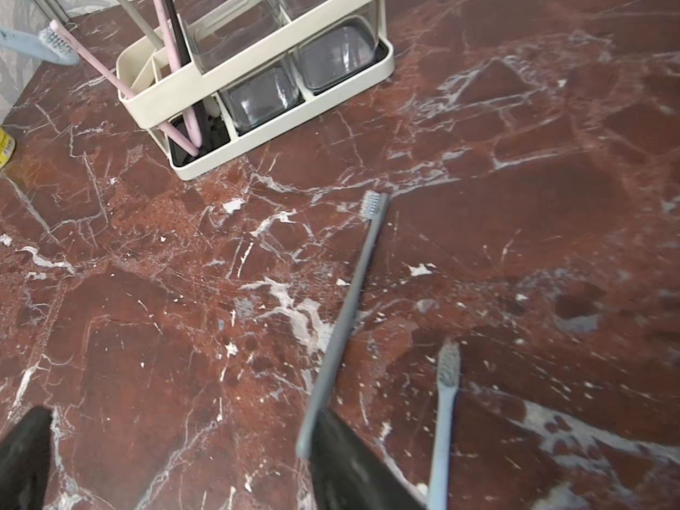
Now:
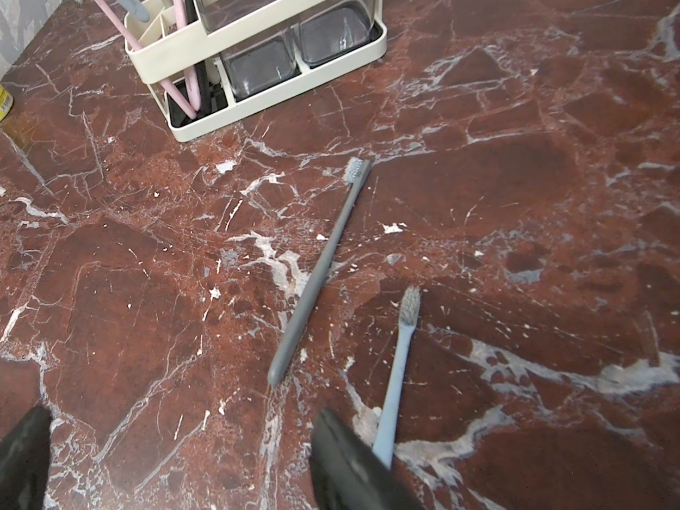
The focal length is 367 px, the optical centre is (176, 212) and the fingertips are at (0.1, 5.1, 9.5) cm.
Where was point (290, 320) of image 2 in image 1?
[315, 380]
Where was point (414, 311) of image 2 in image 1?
[455, 370]
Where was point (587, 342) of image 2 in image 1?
[663, 403]
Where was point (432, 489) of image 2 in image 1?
out of view
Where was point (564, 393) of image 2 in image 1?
[644, 468]
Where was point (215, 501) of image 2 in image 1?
out of view
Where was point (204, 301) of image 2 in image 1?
[220, 358]
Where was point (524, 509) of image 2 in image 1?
out of view
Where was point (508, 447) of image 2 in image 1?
out of view
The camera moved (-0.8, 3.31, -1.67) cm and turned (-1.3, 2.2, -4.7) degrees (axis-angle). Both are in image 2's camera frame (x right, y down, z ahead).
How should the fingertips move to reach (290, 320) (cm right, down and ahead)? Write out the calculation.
Match in image 1: (315, 380)
Lens distortion: small
Without the rotation = (315, 380) rotated by (1.3, -2.2, 4.7) degrees = (284, 378)
Parallax in y = 378 - 320 = 58 px
Pixels from centre = 378 - 212 = 166 px
Depth = (focal length * move down - pixels from centre * move ahead) / parallax = (367 * 3.31 - 166 * (-1.67)) / 58 = (1214.77 - (-277.22)) / 58 = 1491.99 / 58 = 25.7 cm
Right of the camera ~ 8.0 cm
Down from the camera ~ 7.0 cm
Offset = (right, down, depth) - fingertips = (8.0, 7.0, 25.7) - (0.1, 5.1, 9.5) = (7.9, 1.9, 16.2) cm
Is that point where the fingertips would close? no
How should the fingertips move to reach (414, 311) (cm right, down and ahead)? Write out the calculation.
Match in image 1: (455, 370)
Lens distortion: small
Without the rotation = (455, 370) rotated by (1.3, -2.2, 4.7) degrees = (418, 377)
Parallax in y = 377 - 311 = 66 px
Pixels from centre = 377 - 212 = 165 px
Depth = (focal length * move down - pixels from centre * move ahead) / parallax = (367 * 3.31 - 165 * (-1.67)) / 66 = (1214.77 - (-275.55)) / 66 = 1490.32 / 66 = 22.6 cm
Right of the camera ~ 14.7 cm
Down from the camera ~ 5.7 cm
Offset = (right, down, depth) - fingertips = (14.7, 5.7, 22.6) - (0.1, 5.1, 9.5) = (14.6, 0.6, 13.1) cm
Is that point where the fingertips would close? no
